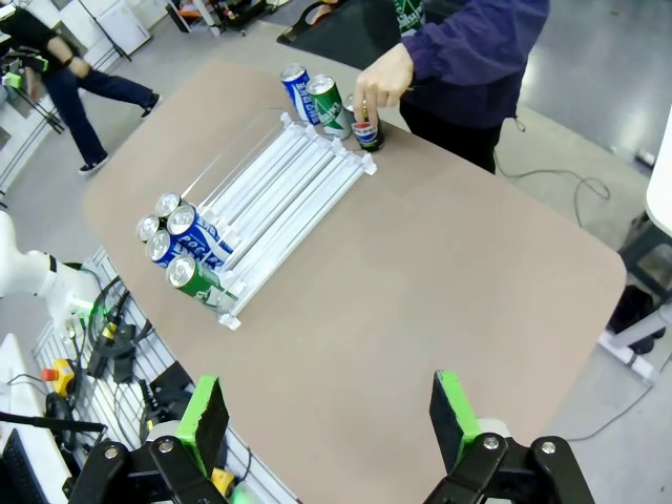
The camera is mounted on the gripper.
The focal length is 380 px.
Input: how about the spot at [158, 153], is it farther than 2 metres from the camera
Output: nope
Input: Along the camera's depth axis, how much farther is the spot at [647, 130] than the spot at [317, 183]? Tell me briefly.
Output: Looks like 0.757 metres.
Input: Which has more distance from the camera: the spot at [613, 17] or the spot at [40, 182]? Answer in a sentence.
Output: That's the spot at [40, 182].
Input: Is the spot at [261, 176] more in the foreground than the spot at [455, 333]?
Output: nope
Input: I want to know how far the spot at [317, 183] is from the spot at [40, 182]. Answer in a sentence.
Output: That's roughly 3.441 metres.
